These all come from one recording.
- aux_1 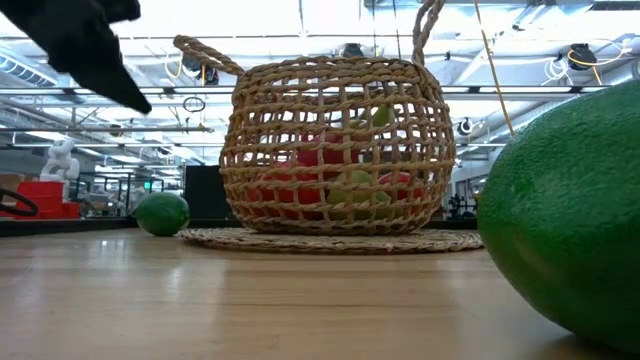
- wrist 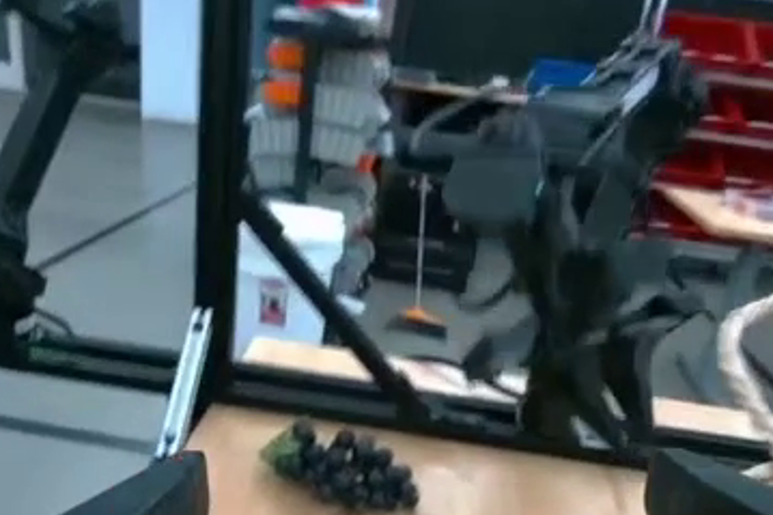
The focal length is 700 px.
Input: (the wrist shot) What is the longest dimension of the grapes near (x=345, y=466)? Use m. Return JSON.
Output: {"estimate_m": 0.138}
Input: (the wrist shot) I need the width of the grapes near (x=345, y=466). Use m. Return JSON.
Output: {"estimate_m": 0.062}
